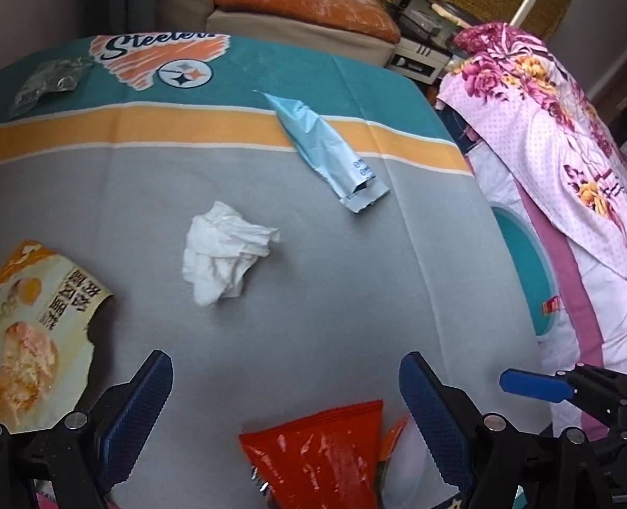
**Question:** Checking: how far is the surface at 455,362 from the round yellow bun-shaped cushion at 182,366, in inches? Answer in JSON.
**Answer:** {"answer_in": null}

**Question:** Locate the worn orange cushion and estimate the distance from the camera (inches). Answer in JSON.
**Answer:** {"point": [309, 9], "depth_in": 29.8}

